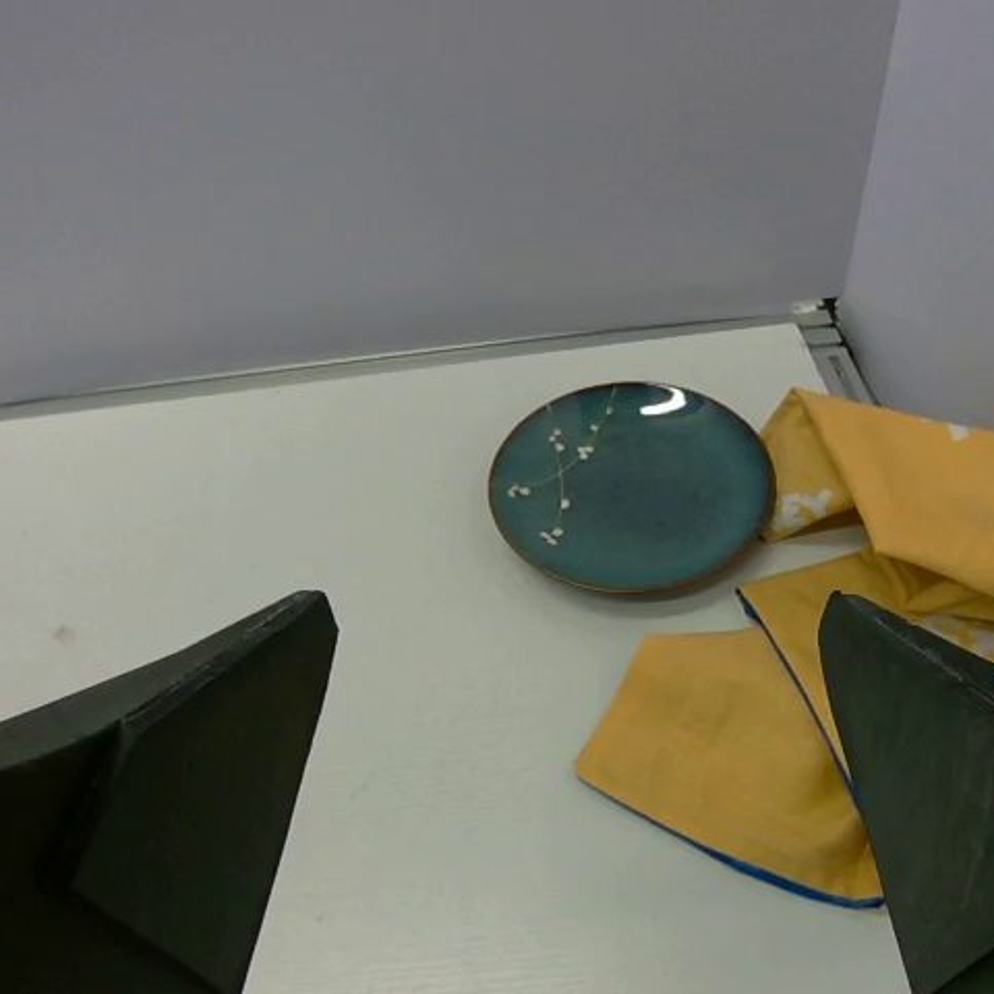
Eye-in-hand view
Input: How wide is the dark teal plate seen at <630, 487>, so I know how far to open the claw?
(A) 14.9 in
(B) 8.3 in
Output: (B)
Input: Tell me which of the cloth seen at <717, 744> and the dark teal plate seen at <630, 487> sits nearer to the lens.
(A) the dark teal plate
(B) the cloth
Output: (B)
